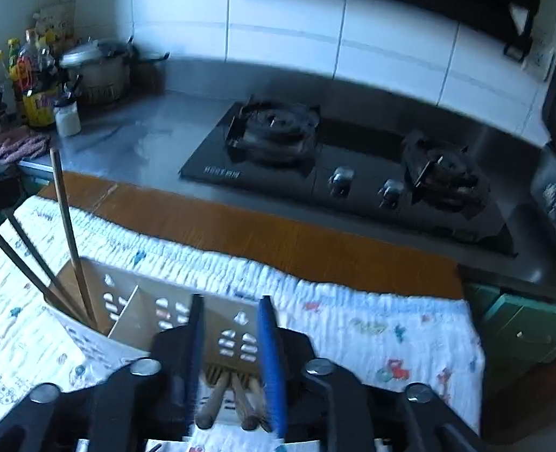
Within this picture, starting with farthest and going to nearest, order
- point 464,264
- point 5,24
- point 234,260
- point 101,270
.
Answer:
point 5,24
point 464,264
point 234,260
point 101,270

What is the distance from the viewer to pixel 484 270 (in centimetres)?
55.5

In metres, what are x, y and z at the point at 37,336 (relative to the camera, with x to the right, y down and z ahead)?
(-0.296, 0.143, 0.319)

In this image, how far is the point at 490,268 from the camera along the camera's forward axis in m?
0.559

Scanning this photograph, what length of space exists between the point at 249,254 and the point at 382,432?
424 millimetres

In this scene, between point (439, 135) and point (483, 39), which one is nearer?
point (483, 39)

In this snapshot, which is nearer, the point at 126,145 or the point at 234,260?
the point at 234,260

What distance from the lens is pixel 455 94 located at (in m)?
0.845

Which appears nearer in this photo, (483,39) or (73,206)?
(73,206)

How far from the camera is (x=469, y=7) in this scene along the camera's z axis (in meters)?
0.624

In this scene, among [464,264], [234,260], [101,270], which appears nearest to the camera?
[101,270]

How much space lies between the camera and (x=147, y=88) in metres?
0.986

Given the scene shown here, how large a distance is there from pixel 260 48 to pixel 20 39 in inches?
30.46

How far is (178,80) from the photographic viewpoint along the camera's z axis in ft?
3.134

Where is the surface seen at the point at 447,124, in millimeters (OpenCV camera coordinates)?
(527, -302, 885)

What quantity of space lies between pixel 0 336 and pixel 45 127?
66.6cm

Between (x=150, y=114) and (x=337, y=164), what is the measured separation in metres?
0.524

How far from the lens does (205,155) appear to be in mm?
697

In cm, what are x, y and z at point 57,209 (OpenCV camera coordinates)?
(-38.7, -2.9, 49.3)

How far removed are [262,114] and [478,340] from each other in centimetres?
67.1

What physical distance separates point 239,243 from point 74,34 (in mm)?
1062

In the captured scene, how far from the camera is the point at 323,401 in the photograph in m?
0.077

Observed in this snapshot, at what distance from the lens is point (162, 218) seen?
518mm
